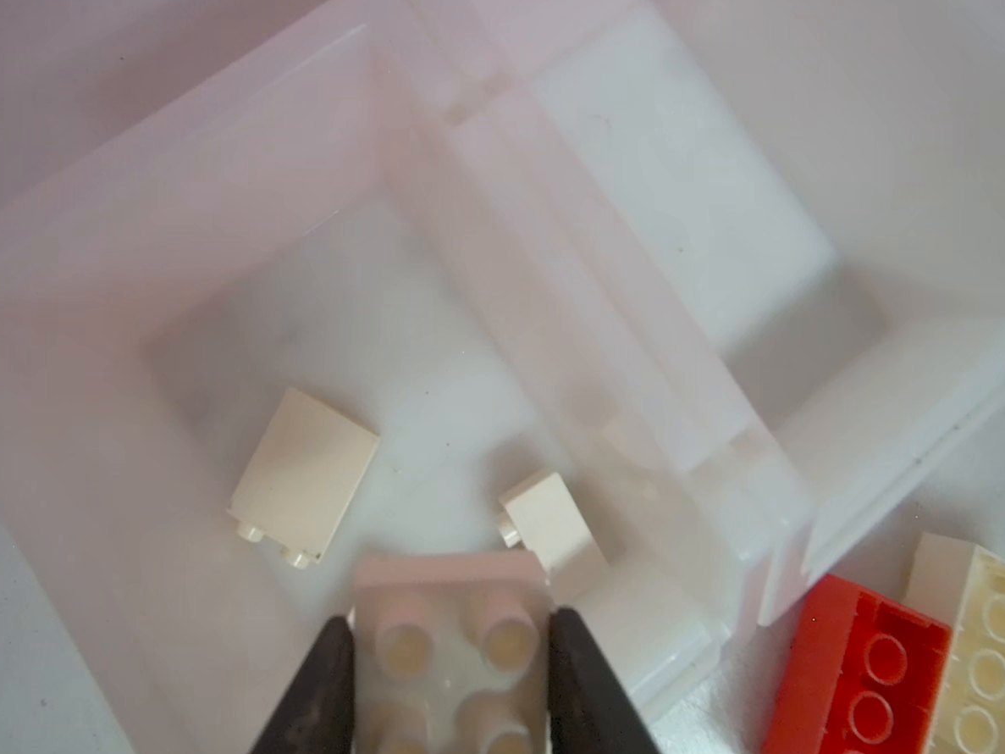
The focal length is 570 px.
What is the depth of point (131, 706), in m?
0.105
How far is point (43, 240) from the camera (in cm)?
11.5
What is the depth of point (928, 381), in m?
0.165
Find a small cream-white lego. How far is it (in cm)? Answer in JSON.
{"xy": [452, 674], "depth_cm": 8.3}
